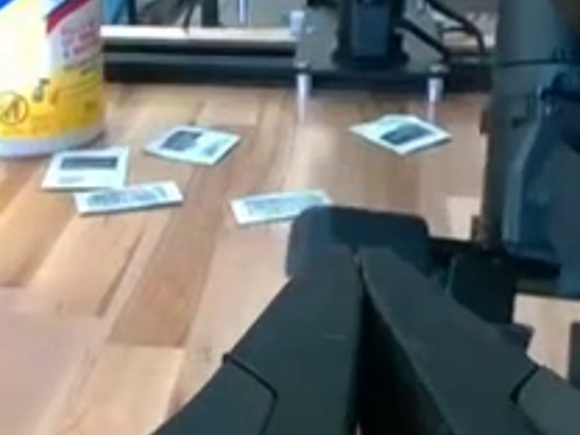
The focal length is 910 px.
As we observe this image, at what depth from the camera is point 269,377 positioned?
0.07 meters

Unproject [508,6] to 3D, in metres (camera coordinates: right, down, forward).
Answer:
(0.076, -0.073, 0.307)

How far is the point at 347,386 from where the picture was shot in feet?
0.24

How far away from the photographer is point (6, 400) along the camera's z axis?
388 mm

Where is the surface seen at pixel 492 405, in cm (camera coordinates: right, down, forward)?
(1.5, 1.4, 7.0)

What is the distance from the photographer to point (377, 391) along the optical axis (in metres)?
0.09

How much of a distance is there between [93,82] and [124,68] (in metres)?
0.13

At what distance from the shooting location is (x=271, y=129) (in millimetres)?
665

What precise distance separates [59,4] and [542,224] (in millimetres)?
410

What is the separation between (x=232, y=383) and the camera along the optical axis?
0.07m

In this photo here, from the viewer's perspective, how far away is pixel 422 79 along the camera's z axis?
28.64 inches

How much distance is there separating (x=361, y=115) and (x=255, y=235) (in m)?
0.20

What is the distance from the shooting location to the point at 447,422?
6.9 centimetres

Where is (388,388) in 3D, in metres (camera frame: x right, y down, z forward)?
(0.009, 0.016, 0.088)

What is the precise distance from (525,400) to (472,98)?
0.67m

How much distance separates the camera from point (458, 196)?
56.4 centimetres

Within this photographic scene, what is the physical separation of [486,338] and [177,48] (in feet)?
2.43
